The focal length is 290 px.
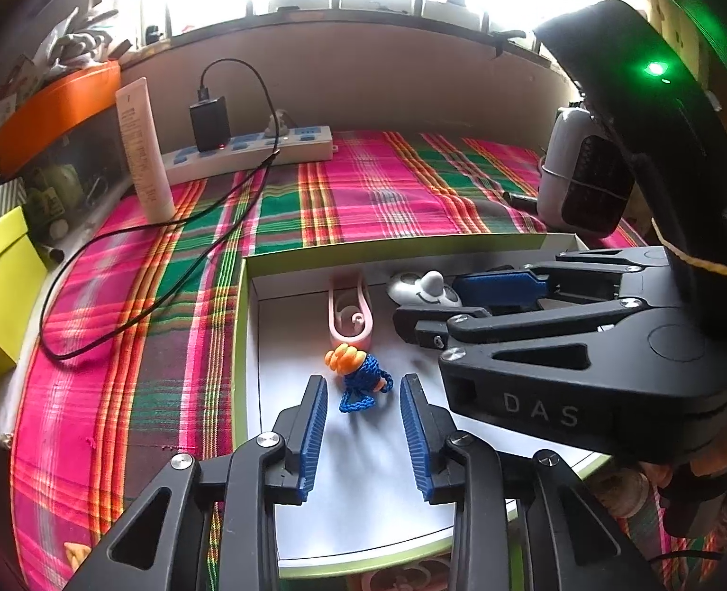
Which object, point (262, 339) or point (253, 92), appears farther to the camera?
point (253, 92)

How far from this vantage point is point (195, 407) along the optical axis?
0.124 meters

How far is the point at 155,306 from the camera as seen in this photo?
0.522 ft

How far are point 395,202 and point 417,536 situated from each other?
244 mm

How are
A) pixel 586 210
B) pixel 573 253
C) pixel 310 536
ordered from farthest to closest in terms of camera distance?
1. pixel 586 210
2. pixel 573 253
3. pixel 310 536

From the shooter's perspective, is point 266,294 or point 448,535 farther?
point 266,294

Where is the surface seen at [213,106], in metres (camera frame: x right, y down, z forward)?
(-0.177, -0.227, 0.259)

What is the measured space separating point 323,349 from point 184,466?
9.7cm

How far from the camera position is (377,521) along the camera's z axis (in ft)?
0.308

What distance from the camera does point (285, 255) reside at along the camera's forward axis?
0.153m

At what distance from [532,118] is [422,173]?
1.350ft

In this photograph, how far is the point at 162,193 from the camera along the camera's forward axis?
8.51 inches

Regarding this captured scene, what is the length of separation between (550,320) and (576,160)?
221 millimetres

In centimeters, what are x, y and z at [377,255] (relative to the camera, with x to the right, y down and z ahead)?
(0.8, -2.3, 16.5)

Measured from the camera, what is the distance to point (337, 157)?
32.8 cm

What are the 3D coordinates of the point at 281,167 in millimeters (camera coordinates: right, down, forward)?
(-93, -146, 302)

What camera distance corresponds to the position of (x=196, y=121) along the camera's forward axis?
263 millimetres

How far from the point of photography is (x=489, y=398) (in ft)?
0.211

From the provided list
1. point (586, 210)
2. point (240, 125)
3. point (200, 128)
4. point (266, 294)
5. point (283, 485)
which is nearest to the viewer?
point (283, 485)

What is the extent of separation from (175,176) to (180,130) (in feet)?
0.551

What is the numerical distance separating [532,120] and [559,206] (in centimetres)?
41.7

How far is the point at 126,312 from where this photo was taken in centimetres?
15.8

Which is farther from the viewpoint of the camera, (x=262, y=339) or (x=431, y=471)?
(x=262, y=339)
